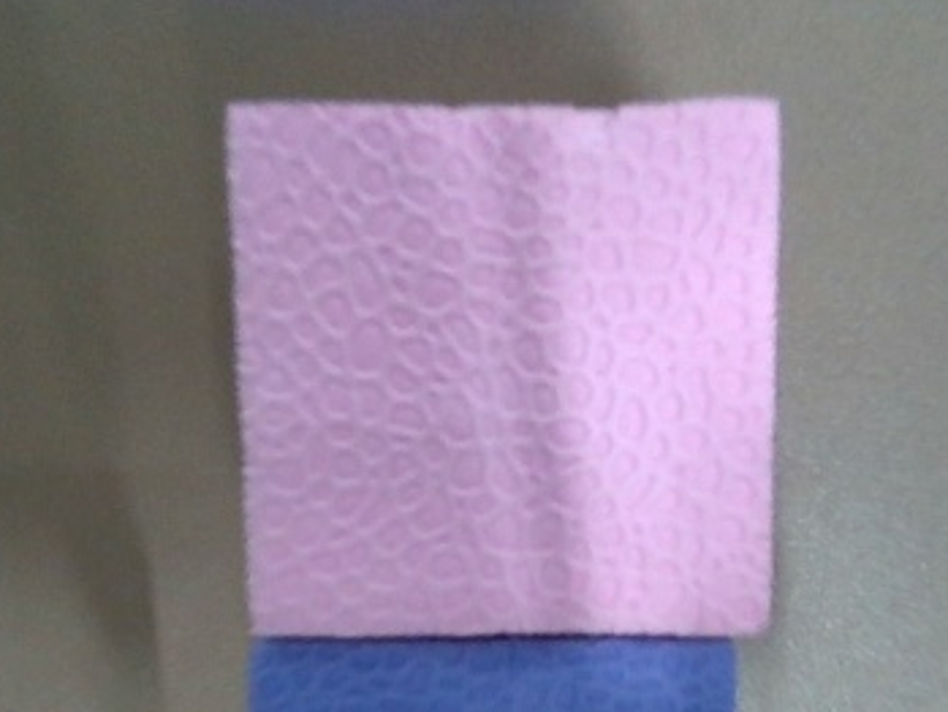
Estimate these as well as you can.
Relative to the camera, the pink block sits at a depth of 116 mm.
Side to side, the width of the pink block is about 59 mm.
